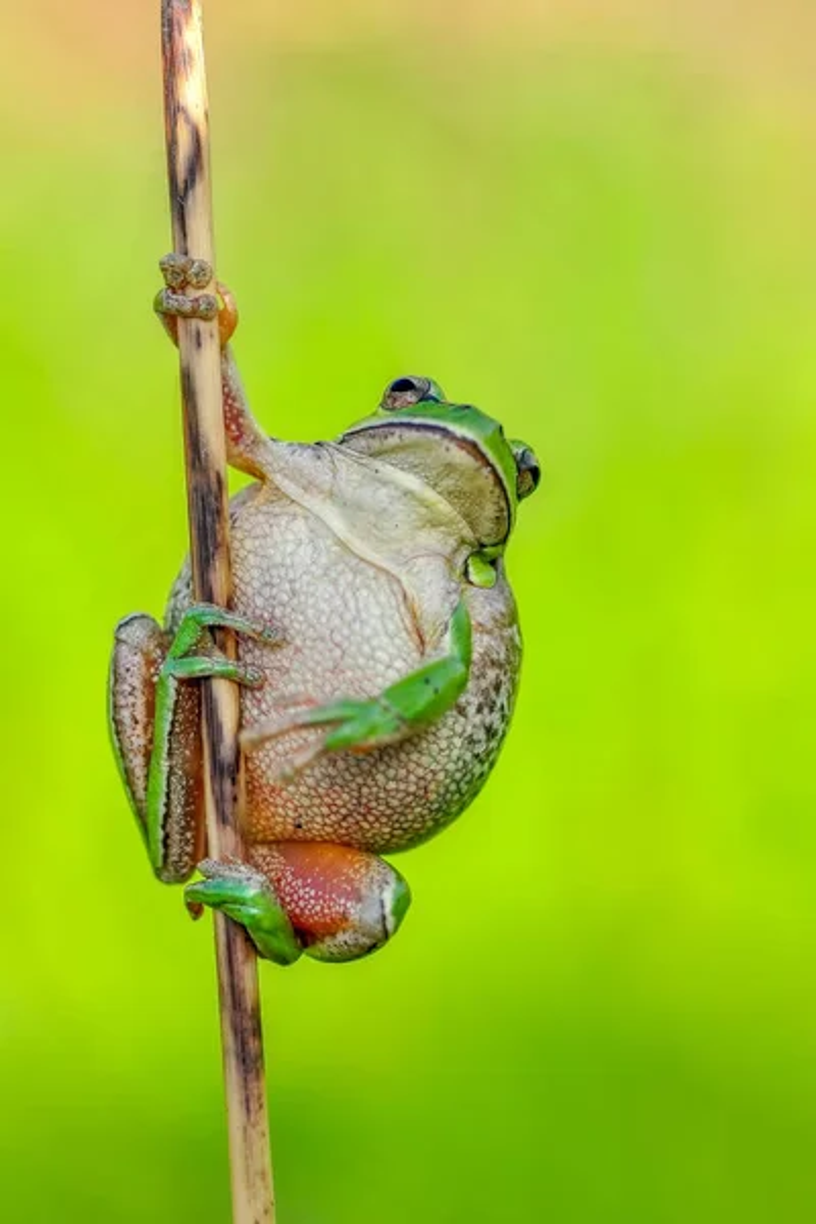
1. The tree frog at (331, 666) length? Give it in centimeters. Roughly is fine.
Somewhere around 5 cm.
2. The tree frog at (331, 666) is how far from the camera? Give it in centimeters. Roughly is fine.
It's 23 cm away.
